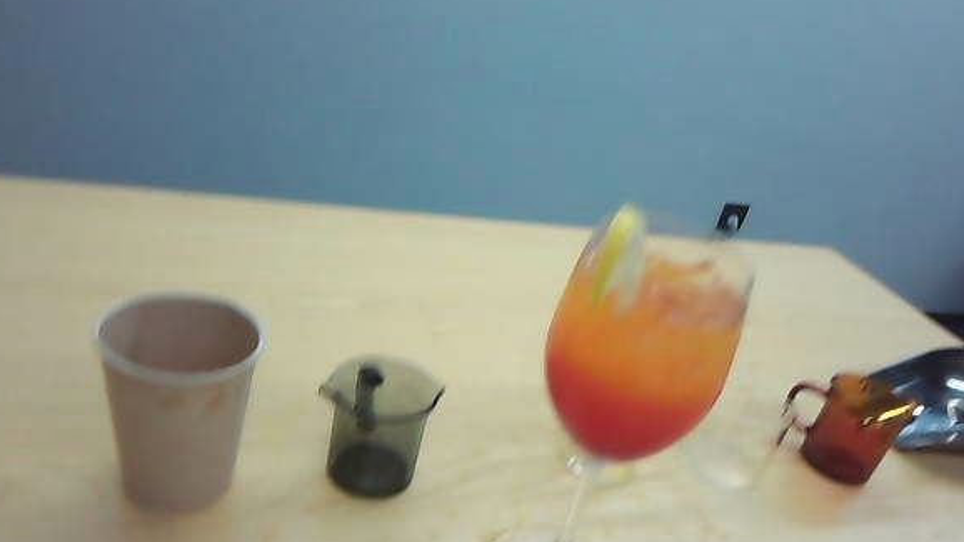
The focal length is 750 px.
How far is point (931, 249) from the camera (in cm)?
263.7
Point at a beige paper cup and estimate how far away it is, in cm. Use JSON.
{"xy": [179, 352], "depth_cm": 39.2}
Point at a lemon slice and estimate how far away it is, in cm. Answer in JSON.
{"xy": [621, 252], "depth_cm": 27.6}
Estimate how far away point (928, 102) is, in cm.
224.0
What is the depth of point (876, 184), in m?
2.382
